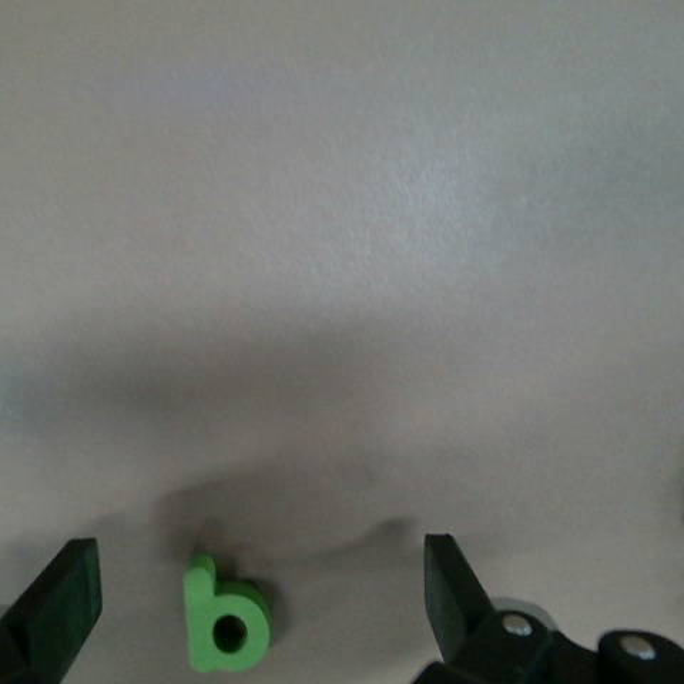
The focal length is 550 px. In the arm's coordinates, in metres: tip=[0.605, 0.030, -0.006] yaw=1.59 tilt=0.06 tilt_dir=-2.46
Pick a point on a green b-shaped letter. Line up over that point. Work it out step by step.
Green b-shaped letter: at (228, 616)
Where the gripper would land: (263, 544)
Offset right in the picture: about -0.011 m
Offset up in the picture: about -0.023 m
Picture right, in the arm's axes = (cos(yaw), sin(yaw)) = (cos(1.59), sin(1.59)) = (-0.019, 1.000)
Picture up, in the arm's axes = (-sin(yaw), cos(yaw)) = (-1.000, -0.019)
Move = offset right * picture right + offset up * picture up = -0.011 * (-0.019, 1.000) + (-0.023) * (-1.000, -0.019) = (0.023, -0.011) m
New position = tip + move = (0.605, 0.030) + (0.023, -0.011) = (0.628, 0.019) m
Length of the move = sqrt(0.023^2 + (-0.011)^2) = 0.025 m
Lined up before moving (within 0.02 m)? 0.025 >= 0.02, so no
